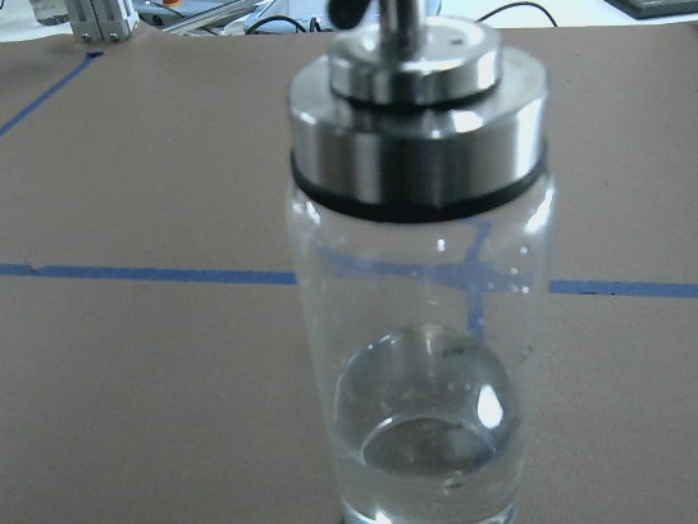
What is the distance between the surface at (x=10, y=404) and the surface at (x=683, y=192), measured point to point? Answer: 39.0 centimeters or so.
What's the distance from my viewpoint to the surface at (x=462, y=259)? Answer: 12.5 centimeters, roughly.
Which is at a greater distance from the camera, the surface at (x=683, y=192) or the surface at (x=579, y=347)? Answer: The surface at (x=683, y=192) lies farther out.
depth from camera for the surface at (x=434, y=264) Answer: 12.0 centimeters or so.
